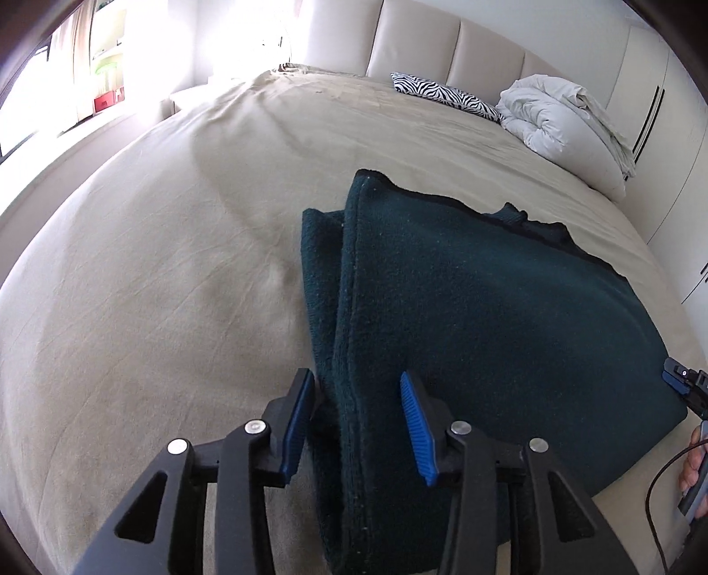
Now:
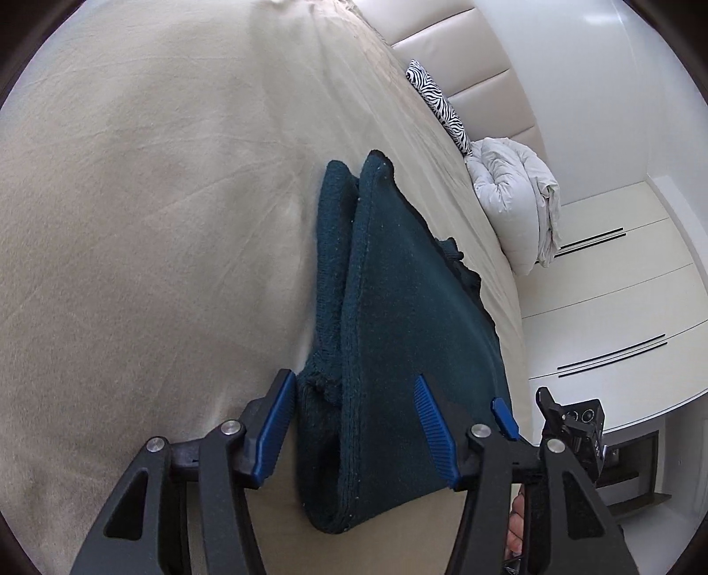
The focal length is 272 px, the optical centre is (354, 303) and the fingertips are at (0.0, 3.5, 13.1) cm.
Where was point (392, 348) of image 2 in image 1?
[426, 356]
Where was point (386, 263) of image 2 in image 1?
[395, 268]
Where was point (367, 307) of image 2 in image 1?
[373, 324]
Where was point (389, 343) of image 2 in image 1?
[418, 354]
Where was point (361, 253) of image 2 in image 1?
[348, 275]
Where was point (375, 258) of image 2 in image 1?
[374, 271]
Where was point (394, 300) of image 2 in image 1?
[416, 302]
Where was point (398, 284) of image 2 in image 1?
[418, 282]
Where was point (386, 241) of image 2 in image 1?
[390, 246]
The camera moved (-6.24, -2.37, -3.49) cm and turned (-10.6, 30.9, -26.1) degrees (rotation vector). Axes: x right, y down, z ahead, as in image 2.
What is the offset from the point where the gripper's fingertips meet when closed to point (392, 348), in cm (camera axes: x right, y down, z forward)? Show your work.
In image 1: (426, 356)
Lens distortion: small
With the camera's turn undone = (426, 356) rotated by (10.6, -30.9, 26.1) degrees = (261, 298)
Shift in x = 261 - 392 = -131 px
Pixels from centre = 261 - 354 = -93 px
Depth = (focal length * move right - pixels from centre * move ahead) / shift = (272 * (-6.24) - (-93) * (-3.49)) / (-131) = (-1697.28 - 324.57) / (-131) = -2021.85 / (-131) = 15.4 cm
Right of the camera = (x - centre x) * depth / focal length = (392 - 354) * 15.4 / 272 = 2.2 cm
Down from the camera = (y - centre y) * depth / focal length = (348 - 303) * 15.4 / 272 = 2.5 cm
From the fingertips = (right, down, depth) - fingertips = (2.2, 2.5, 15.4) - (0.0, 3.5, 13.1) = (2.2, -1.0, 2.3) cm
Between the fingers? no
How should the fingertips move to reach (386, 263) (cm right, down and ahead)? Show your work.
In image 1: (395, 268)
Lens distortion: small
With the camera's turn undone = (395, 268) rotated by (10.6, -30.9, 26.1) degrees = (272, 201)
Shift in x = 272 - 386 = -114 px
Pixels from centre = 272 - 354 = -82 px
Depth = (focal length * move right - pixels from centre * move ahead) / shift = (272 * (-6.24) - (-82) * (-3.49)) / (-114) = (-1697.28 - 286.18) / (-114) = -1983.46 / (-114) = 17.4 cm
Right of the camera = (x - centre x) * depth / focal length = (386 - 354) * 17.4 / 272 = 2.0 cm
Down from the camera = (y - centre y) * depth / focal length = (263 - 303) * 17.4 / 272 = -2.6 cm
From the fingertips = (right, down, depth) - fingertips = (2.0, -2.6, 17.4) - (0.0, 3.5, 13.1) = (2.0, -6.1, 4.3) cm
Between the fingers? no
